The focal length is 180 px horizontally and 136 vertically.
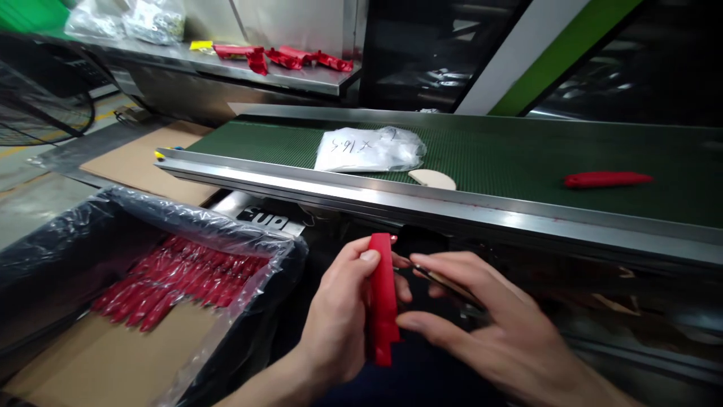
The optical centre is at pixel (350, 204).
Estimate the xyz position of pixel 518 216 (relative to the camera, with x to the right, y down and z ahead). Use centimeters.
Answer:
(26.7, 2.6, 28.6)

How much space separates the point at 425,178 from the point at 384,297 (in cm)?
28.2

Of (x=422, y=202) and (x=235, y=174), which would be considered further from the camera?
(x=235, y=174)

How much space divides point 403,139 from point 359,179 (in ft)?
0.578

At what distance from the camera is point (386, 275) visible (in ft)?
0.502

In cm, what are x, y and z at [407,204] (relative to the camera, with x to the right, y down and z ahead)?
(9.9, -0.2, 31.7)

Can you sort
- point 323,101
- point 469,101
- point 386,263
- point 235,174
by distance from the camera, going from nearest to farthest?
point 386,263 → point 235,174 → point 469,101 → point 323,101

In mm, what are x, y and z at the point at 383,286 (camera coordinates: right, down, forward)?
(27, 91, 150)

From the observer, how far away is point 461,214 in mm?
297

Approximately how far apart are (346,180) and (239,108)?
0.553 m

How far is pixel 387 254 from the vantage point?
0.160 metres

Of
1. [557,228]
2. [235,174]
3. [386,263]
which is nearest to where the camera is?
[386,263]

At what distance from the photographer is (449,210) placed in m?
0.301

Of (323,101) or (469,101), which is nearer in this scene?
(469,101)

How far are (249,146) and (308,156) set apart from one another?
194mm

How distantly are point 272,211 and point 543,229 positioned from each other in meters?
0.652

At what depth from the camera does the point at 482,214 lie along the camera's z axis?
0.965 ft

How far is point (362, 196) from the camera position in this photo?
341 mm

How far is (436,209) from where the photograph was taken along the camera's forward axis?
1.000 ft

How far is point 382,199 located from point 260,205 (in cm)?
47.6

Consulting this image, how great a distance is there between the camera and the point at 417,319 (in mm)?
124

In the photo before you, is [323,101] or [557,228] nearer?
[557,228]

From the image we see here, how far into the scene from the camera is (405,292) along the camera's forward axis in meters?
0.159
